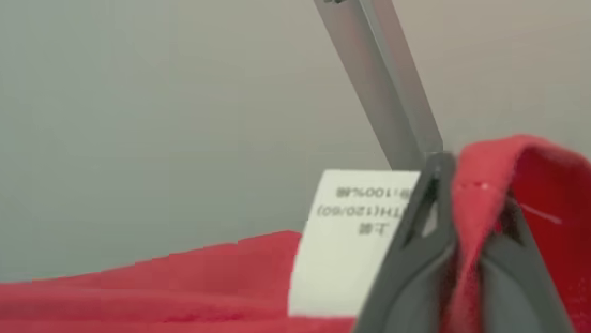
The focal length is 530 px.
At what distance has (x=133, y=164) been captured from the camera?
712mm

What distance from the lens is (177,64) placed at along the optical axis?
599mm

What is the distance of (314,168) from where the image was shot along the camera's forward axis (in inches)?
23.77

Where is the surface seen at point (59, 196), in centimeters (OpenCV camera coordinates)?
(-29.9, 3.7, 80.4)

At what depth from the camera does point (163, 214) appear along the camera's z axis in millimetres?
747

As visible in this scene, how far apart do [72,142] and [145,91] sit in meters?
0.15

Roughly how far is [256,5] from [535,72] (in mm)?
270

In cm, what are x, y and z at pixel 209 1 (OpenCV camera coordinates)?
(-8.0, -15.9, 53.9)

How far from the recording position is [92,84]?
2.171 ft

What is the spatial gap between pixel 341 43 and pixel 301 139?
131mm

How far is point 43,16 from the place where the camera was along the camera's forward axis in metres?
0.63

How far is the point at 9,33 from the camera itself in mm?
667

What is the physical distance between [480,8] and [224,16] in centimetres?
25.1

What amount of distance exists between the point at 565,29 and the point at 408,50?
0.14m

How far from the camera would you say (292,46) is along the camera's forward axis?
0.53 meters

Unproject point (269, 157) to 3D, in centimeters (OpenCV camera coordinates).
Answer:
(-2.6, -1.0, 62.1)

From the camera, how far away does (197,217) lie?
0.72 m

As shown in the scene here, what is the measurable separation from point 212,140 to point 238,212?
0.10 meters
